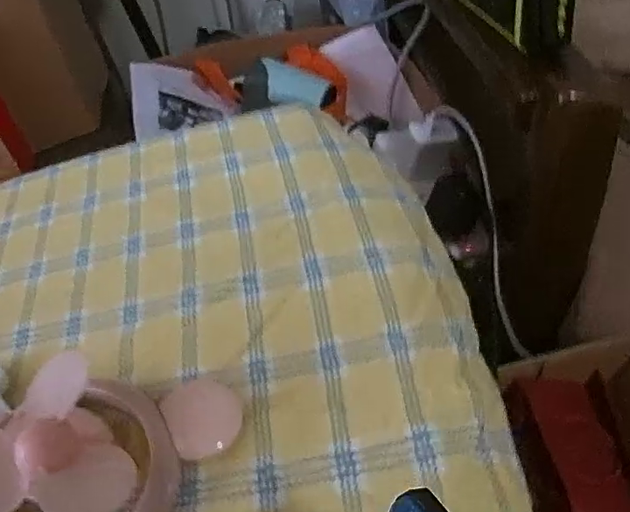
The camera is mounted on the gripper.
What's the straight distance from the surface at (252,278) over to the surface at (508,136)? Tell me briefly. Roughly 29.9 centimeters.
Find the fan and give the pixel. (75,476)
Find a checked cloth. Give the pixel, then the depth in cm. (268,293), 24.2 centimeters
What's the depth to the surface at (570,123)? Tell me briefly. Roughly 37.1 centimeters from the viewpoint.
